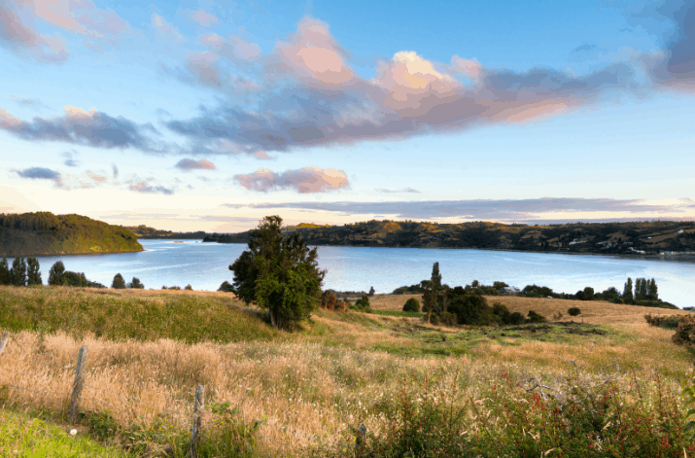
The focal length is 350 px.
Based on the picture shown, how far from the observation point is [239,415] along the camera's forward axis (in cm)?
548

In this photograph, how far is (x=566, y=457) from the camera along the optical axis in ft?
9.81

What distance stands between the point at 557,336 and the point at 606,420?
2853cm

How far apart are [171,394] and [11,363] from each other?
164 inches

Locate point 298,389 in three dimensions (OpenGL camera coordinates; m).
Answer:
(-1.05, -3.53, -7.59)

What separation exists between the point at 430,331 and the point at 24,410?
3722 cm

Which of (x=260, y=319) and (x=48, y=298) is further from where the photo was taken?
(x=260, y=319)

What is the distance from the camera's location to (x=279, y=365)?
380 inches

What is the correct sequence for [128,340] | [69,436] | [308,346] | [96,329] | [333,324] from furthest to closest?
[333,324] → [96,329] → [308,346] → [128,340] → [69,436]

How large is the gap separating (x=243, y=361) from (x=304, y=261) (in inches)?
863

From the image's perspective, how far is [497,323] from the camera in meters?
51.3

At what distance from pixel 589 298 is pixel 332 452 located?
89.3 metres

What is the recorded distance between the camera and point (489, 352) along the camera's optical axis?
20.0 meters

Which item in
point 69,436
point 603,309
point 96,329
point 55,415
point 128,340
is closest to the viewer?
point 69,436

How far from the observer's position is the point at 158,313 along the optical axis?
2270 cm

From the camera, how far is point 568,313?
166 ft

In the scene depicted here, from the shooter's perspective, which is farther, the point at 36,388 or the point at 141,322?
the point at 141,322

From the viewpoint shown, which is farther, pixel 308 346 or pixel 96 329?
pixel 96 329

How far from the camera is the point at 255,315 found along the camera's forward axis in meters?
29.1

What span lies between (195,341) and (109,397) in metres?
16.0

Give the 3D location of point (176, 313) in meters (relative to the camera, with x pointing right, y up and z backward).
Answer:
(-11.34, -5.71, -23.39)

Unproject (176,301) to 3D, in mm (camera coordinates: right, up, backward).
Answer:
(-12241, -5327, -25258)

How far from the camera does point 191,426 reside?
209 inches
